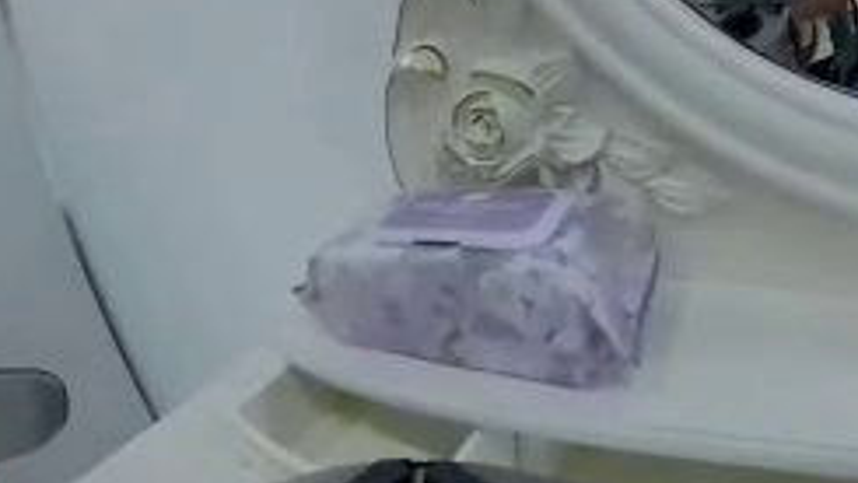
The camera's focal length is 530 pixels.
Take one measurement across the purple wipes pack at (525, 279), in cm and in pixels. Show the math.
True size ~ 15.7 cm
Edges: (328, 244), (649, 302)
Size in pixels = sqrt((649 - 328)**2 + (302 - 244)**2) = 326 px
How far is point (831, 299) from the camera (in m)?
0.239
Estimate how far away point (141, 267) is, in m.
0.786
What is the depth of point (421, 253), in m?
0.241
